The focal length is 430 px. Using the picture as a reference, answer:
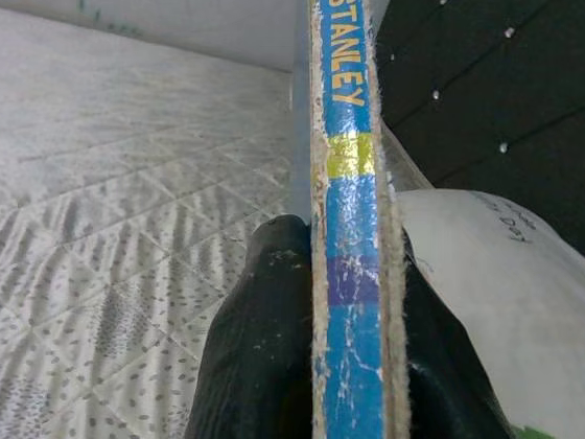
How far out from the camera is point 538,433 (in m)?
0.379

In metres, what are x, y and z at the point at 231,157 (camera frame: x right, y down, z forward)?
(-0.119, -0.121, 0.836)

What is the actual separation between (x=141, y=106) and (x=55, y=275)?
19.06 inches

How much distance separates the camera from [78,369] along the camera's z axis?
1.431ft

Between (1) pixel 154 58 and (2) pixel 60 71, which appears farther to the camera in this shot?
(1) pixel 154 58

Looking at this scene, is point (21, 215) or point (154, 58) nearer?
point (21, 215)

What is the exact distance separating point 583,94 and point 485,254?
342mm

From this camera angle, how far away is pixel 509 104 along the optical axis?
2.570 ft

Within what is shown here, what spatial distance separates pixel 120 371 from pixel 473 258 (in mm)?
424

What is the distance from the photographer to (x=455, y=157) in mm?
902

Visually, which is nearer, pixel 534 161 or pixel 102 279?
pixel 102 279

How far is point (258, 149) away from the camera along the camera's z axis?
887 millimetres

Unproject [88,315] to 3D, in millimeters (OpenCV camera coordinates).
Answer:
(-231, 108, 486)

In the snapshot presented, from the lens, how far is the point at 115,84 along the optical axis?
0.930 meters

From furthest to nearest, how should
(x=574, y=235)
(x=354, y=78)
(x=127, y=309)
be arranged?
(x=574, y=235), (x=127, y=309), (x=354, y=78)

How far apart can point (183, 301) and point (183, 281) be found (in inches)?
1.28

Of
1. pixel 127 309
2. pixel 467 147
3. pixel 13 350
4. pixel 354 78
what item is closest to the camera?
pixel 354 78

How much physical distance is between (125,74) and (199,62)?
0.792ft

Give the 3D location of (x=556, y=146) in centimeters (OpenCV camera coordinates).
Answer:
(43.1, -11.8, 68.6)

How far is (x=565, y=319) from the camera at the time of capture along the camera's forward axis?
17.78 inches

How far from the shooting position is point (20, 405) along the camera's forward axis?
0.396 metres

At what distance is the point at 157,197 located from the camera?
2.225 ft

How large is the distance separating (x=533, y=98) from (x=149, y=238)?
67.9 centimetres
